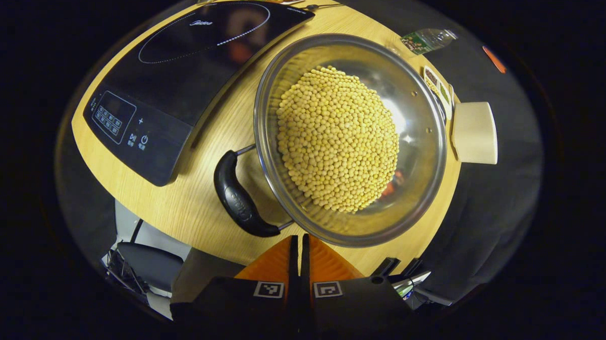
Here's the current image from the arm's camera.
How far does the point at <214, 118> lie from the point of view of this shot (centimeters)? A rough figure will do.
Its depth is about 13 centimeters.

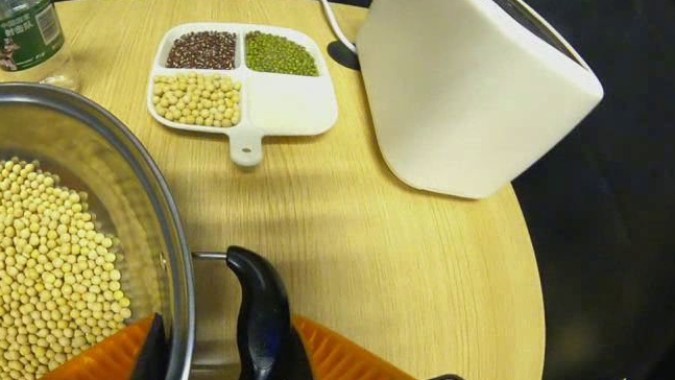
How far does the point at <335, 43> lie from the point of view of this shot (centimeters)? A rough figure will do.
Its depth is about 35 centimeters.

